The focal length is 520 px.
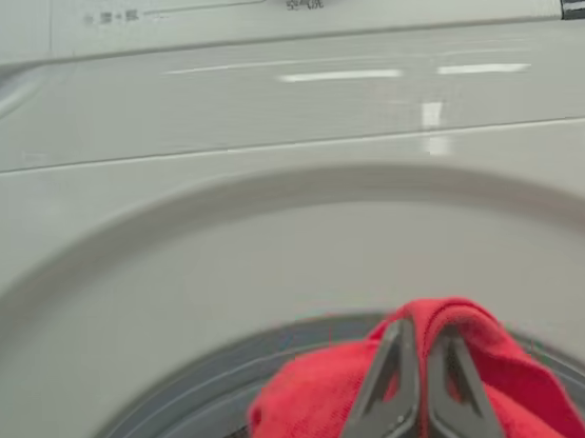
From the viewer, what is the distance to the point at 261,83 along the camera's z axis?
0.23 meters

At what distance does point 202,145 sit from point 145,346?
0.275ft

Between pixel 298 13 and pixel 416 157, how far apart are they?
7.7 cm

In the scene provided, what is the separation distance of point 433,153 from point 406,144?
1.1cm

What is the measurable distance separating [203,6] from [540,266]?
0.567ft

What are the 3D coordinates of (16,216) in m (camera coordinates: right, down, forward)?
(-0.102, 0.000, 0.229)

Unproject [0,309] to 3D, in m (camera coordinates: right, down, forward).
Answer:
(-0.111, 0.036, 0.229)

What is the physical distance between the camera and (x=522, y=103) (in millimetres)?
198

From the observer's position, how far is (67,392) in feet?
0.75

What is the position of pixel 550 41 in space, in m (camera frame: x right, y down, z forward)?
(0.103, -0.073, 0.199)

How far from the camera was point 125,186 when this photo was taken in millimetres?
223

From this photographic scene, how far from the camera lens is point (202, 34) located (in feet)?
0.77

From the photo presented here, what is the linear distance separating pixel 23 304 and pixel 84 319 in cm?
2.3

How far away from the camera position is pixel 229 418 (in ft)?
0.73

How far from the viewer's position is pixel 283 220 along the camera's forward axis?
0.721 feet

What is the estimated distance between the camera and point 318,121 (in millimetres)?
217

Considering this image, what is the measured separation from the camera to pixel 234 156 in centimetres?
21.9

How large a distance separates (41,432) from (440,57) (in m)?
0.22
